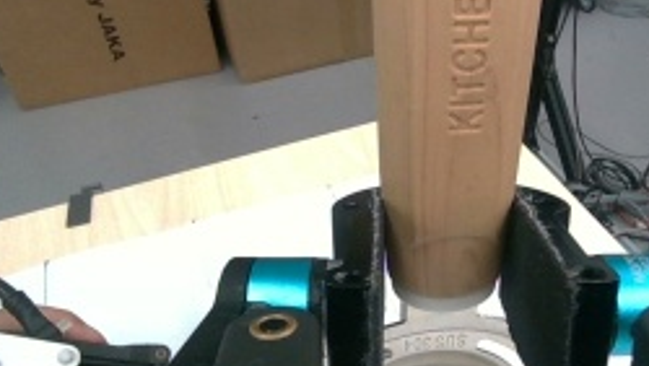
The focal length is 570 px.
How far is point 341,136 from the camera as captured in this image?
617 mm

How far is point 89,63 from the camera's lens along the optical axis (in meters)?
1.752

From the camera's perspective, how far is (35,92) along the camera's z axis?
5.775ft

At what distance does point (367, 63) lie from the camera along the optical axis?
1.899m

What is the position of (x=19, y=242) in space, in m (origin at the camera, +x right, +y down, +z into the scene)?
(-0.271, 0.055, 0.534)

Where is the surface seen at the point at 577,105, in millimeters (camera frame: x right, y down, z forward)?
(801, -247, 1720)

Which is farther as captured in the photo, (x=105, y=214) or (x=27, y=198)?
(x=27, y=198)

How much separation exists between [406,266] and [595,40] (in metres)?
2.208

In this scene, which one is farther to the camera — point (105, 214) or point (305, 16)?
point (305, 16)

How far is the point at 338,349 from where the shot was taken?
7.7cm

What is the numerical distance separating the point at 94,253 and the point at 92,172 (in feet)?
3.798

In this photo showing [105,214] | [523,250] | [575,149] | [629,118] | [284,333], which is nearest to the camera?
[284,333]

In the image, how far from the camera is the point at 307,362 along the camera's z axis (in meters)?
0.062

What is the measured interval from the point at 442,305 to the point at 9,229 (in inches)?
21.48

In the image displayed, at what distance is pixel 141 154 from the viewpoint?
161.7 centimetres

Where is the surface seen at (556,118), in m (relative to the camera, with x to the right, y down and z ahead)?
(0.590, -0.165, 1.385)

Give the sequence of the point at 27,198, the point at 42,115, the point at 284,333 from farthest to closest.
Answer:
1. the point at 42,115
2. the point at 27,198
3. the point at 284,333

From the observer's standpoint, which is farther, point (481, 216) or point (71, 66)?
point (71, 66)

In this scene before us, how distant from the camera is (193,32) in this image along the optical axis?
178.1cm

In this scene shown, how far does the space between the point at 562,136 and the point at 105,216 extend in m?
1.178

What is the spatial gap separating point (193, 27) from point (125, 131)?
0.370 metres

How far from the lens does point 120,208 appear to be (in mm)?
557

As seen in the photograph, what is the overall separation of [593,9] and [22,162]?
2.066 m
